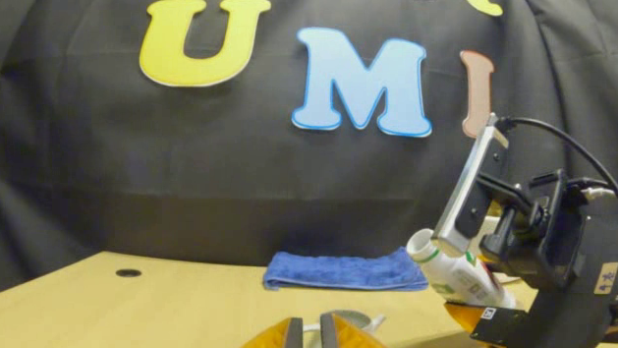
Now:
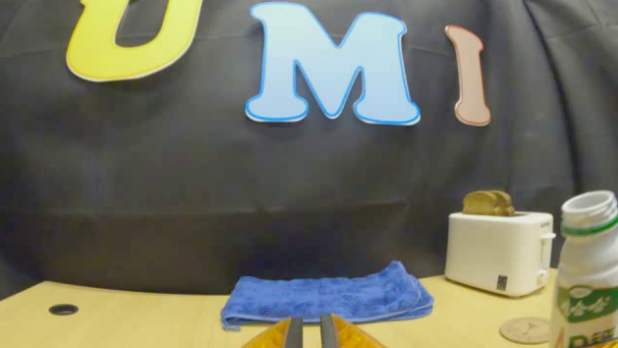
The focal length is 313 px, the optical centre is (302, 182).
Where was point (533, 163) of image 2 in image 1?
[529, 174]
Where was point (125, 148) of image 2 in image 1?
[190, 143]
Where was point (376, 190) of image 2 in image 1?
[391, 188]
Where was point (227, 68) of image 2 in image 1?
[276, 81]
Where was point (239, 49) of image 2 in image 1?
[287, 66]
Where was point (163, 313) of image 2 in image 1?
[213, 277]
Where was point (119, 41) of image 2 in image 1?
[186, 52]
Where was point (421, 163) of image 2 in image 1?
[429, 168]
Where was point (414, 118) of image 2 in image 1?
[426, 131]
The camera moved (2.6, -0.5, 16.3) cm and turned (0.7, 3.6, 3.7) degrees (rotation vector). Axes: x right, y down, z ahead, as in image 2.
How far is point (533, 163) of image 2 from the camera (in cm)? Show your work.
Same point in image 1: (529, 174)
Lens distortion: too large to triangulate
Depth ≈ 77.0 cm
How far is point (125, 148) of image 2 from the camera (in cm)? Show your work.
Same point in image 1: (190, 143)
Lens distortion: too large to triangulate
Depth ≈ 55.4 cm
